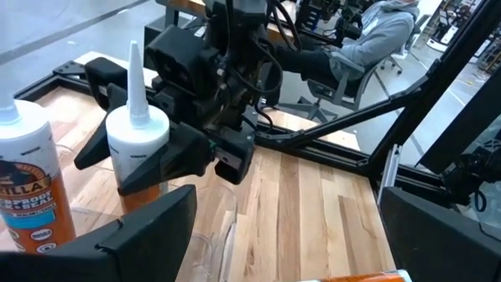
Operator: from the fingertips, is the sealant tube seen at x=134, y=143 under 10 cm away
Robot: no
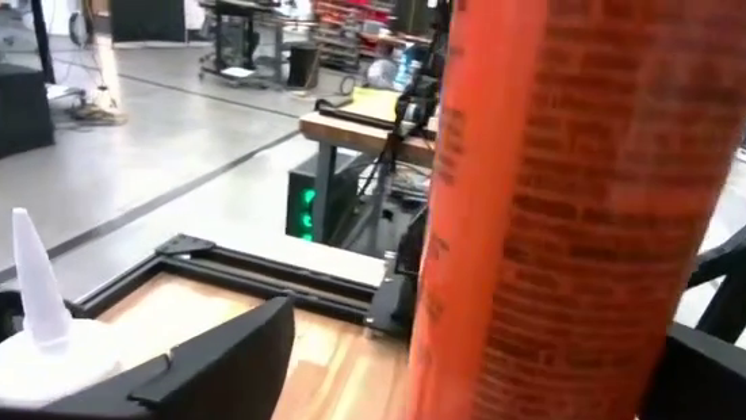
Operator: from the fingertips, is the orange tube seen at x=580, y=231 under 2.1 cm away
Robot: no
